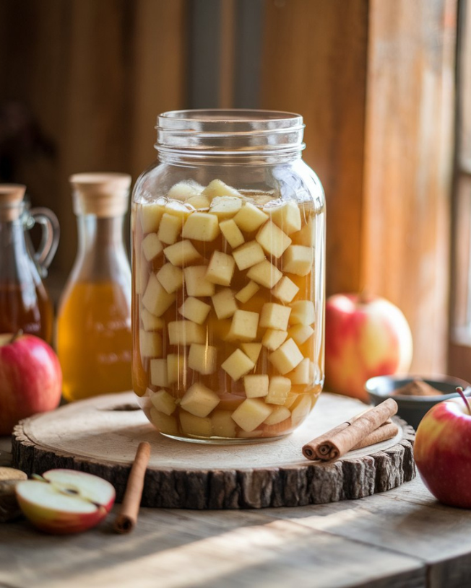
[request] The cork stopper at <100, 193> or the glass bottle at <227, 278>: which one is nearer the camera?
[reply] The glass bottle.
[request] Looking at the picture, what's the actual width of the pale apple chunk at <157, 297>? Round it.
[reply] 2 centimeters.
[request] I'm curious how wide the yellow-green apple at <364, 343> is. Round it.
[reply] 9 centimeters.
